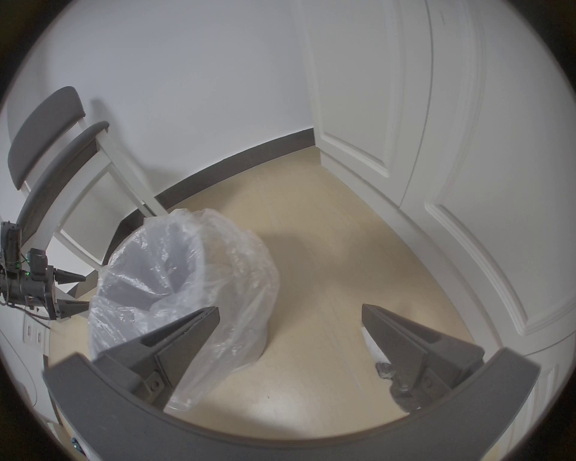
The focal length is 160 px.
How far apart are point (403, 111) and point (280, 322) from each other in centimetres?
45.6

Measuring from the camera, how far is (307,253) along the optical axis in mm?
385

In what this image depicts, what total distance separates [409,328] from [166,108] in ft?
2.70

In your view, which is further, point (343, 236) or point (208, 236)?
point (343, 236)

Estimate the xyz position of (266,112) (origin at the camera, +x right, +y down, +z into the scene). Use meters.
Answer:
(-0.091, -0.523, 0.579)

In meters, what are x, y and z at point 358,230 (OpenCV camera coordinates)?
(0.187, -0.001, 0.393)

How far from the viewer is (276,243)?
421mm

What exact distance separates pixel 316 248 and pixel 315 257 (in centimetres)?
2.9

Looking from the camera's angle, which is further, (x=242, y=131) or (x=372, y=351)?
(x=242, y=131)

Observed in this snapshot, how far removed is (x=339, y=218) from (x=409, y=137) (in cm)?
27.0

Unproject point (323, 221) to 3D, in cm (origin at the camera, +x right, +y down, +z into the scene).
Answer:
(10.2, -2.8, 43.5)

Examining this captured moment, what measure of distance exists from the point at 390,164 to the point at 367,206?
178mm

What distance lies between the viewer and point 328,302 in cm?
30.1

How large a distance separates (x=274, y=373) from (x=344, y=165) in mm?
571

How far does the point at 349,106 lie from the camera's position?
29.0 centimetres

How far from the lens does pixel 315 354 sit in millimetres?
243

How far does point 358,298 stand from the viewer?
0.29 metres

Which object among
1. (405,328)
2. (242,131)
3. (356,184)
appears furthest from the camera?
(242,131)

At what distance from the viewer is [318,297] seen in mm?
313

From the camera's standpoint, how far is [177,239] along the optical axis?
0.15m

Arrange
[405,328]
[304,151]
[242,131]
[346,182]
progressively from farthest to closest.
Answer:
1. [304,151]
2. [242,131]
3. [346,182]
4. [405,328]

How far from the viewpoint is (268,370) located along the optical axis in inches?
9.35

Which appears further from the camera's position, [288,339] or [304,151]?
[304,151]
